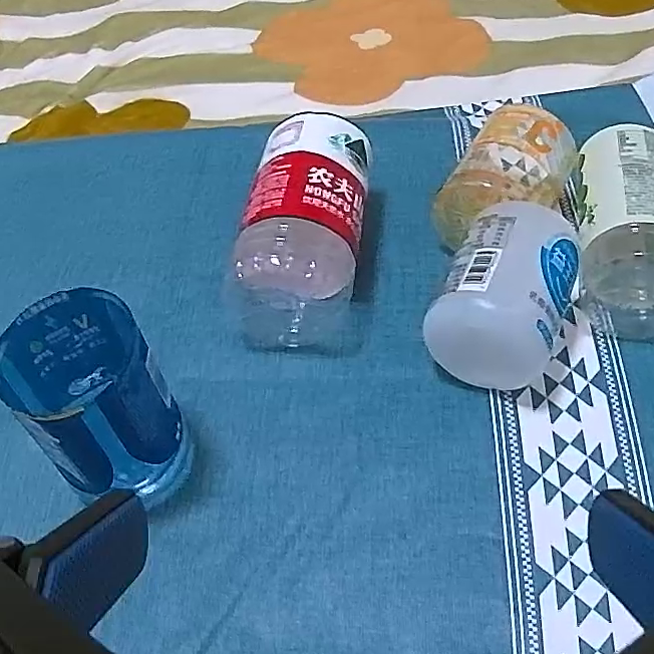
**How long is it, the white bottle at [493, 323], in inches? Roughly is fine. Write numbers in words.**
four inches

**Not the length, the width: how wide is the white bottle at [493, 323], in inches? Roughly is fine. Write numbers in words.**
two inches

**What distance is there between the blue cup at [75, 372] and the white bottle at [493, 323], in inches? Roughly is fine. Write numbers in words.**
seven inches

